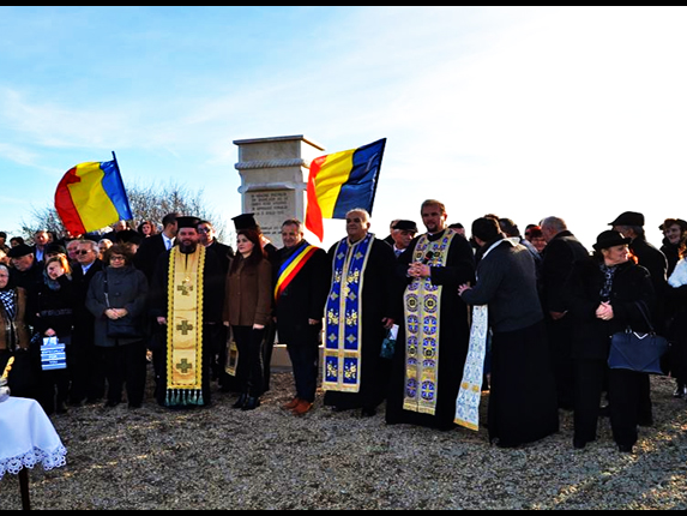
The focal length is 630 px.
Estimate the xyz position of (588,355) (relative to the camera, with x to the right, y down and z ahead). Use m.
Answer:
(1.94, 0.78, 5.10)

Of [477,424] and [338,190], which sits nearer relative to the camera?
[477,424]

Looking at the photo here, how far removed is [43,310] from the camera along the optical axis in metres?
6.41

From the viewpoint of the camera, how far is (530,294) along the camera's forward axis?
532 centimetres

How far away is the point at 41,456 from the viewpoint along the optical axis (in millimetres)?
4123

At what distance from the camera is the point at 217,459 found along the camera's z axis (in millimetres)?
5193

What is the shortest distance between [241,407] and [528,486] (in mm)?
3286

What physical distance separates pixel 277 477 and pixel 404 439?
1322 mm

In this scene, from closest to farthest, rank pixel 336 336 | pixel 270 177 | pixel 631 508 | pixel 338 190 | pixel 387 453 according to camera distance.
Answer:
pixel 631 508, pixel 387 453, pixel 336 336, pixel 338 190, pixel 270 177

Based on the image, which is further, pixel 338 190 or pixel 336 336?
pixel 338 190

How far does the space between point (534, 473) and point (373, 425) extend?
173 cm

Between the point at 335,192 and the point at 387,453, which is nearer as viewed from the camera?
the point at 387,453

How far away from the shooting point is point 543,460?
4984 mm

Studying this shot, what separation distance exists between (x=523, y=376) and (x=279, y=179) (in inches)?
205

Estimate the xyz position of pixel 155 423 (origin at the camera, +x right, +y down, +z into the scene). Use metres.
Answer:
(-1.89, 1.65, 6.27)

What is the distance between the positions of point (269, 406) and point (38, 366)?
2.44 metres

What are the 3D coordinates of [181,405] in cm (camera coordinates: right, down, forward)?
(-176, 160, 683)

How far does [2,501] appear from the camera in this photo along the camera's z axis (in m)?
4.34

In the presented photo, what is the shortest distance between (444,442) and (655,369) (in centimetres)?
179

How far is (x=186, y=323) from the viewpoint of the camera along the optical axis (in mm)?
6943

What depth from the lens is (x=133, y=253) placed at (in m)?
7.66

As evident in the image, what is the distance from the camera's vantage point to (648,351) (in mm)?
4893

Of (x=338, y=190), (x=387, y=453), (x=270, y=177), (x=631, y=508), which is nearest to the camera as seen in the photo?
(x=631, y=508)
